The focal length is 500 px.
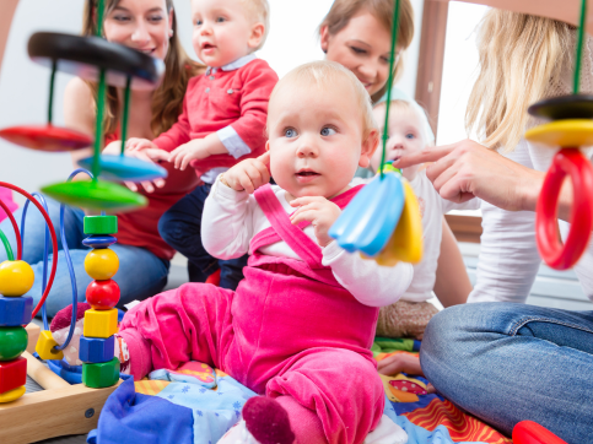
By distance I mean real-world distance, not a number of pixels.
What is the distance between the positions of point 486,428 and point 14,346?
647 mm

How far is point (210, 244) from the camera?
845 millimetres

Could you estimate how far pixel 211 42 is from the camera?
1.27 metres

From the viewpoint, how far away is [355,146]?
2.50 feet

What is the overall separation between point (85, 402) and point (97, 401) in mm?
15

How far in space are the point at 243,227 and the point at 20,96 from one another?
1689 mm

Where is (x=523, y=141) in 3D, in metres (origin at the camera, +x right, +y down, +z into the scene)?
(0.45, -0.16, 1.02)

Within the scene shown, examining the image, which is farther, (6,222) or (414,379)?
(6,222)

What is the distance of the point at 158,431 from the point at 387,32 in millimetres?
1121

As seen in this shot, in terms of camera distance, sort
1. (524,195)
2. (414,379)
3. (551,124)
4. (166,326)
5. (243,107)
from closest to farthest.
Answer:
(551,124) → (524,195) → (166,326) → (414,379) → (243,107)

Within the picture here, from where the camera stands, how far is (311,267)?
74 cm

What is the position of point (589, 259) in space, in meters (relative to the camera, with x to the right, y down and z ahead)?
(0.48, 0.06, 0.85)

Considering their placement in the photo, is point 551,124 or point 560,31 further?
point 560,31

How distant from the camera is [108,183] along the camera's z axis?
0.30m

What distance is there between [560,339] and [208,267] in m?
0.92

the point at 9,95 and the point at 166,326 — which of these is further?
the point at 9,95

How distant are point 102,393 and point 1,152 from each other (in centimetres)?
181

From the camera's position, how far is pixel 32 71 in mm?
2084

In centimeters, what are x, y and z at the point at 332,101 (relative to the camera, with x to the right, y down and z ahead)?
(5, -18, 73)

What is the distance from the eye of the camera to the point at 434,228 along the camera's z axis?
1266 millimetres

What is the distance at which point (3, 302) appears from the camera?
1.98ft

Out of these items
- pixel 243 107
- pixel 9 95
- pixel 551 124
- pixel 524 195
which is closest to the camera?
pixel 551 124

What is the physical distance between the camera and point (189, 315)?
0.82 m
